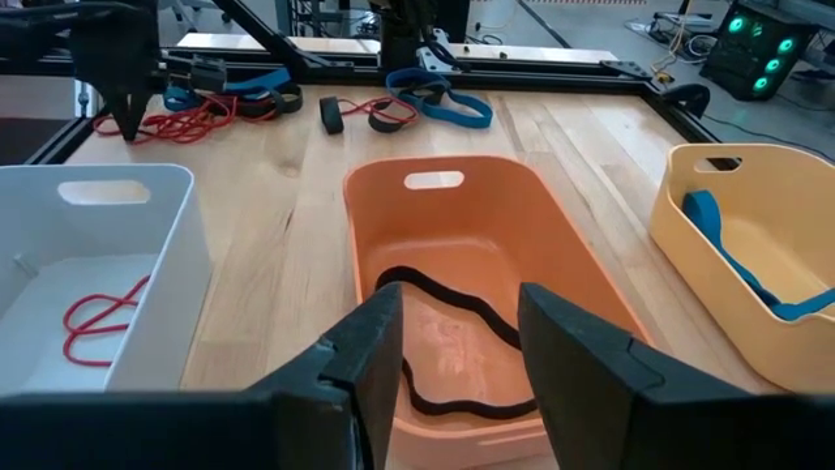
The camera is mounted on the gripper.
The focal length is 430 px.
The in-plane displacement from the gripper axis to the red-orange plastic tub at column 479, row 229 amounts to 4.2 centimeters right and 6.8 centimeters down.
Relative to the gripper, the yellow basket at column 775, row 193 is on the right.
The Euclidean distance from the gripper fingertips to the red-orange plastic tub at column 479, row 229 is 25.6 centimeters.
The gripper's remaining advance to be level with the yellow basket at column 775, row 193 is 27.7 centimeters.
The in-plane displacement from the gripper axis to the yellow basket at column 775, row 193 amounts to 31.7 centimeters right and 4.6 centimeters down.
